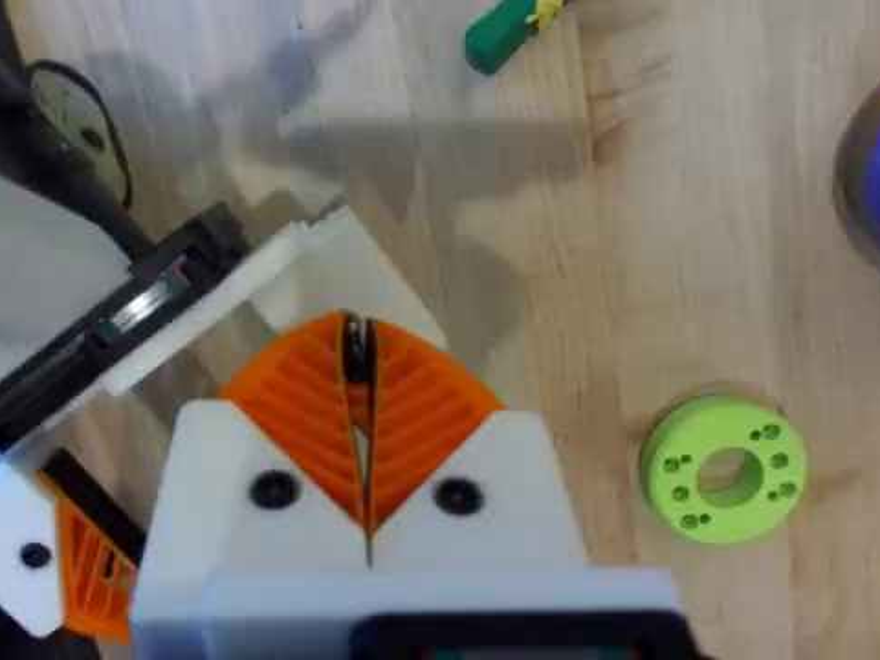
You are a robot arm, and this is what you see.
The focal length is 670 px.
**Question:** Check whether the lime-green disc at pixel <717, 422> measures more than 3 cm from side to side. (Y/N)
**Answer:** Y

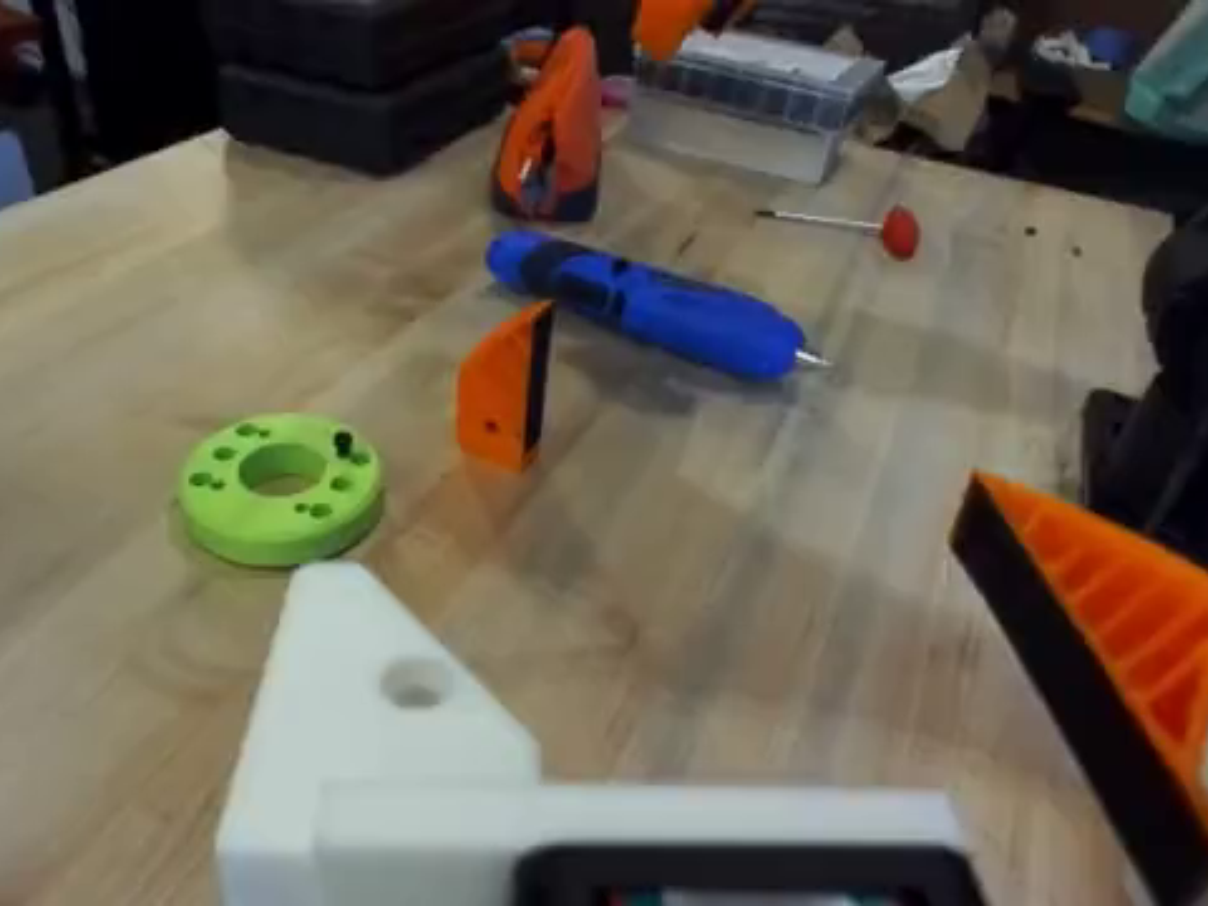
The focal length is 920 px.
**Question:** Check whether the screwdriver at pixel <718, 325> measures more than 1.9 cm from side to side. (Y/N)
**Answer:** Y

